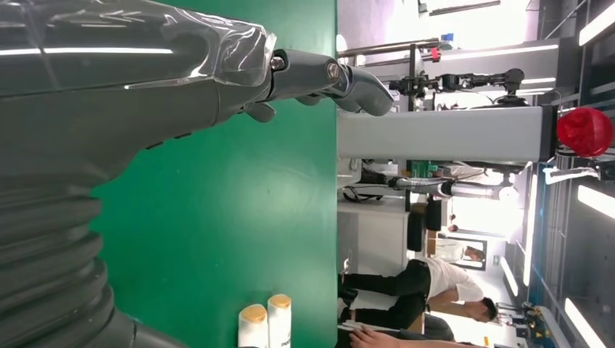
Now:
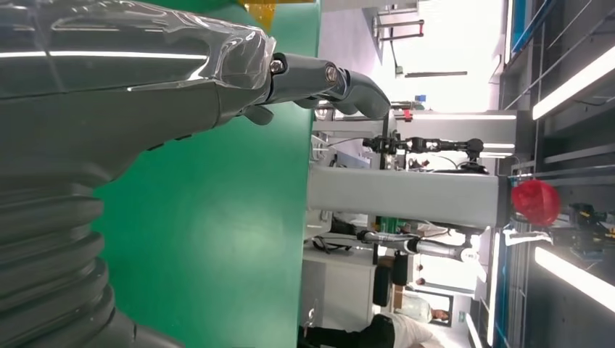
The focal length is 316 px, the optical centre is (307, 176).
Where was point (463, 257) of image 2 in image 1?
[501, 197]
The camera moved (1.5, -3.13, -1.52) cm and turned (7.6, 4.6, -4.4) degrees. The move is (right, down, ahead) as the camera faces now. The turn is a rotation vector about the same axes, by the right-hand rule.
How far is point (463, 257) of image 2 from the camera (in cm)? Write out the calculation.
In image 1: (501, 197)
Lens distortion: small
Corrected for the turn = (501, 197) rotated by (-7.6, -4.6, 4.4) degrees = (467, 251)
Parallax in y = 251 - 257 = -6 px, too small to triangulate
Estimated depth: about 127.4 cm
